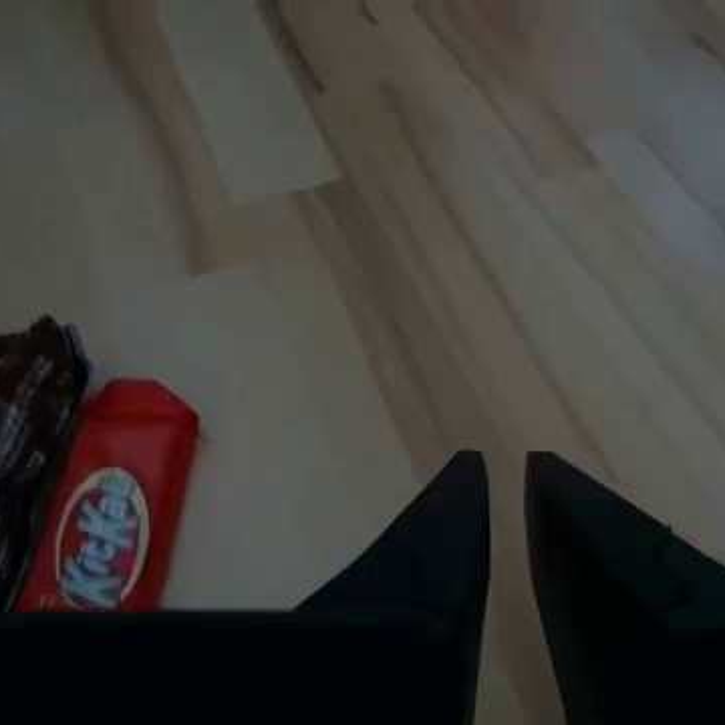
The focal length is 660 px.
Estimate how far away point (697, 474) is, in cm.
18.9
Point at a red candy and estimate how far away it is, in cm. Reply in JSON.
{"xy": [101, 562], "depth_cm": 16.0}
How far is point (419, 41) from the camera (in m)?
0.299
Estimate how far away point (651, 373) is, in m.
0.207
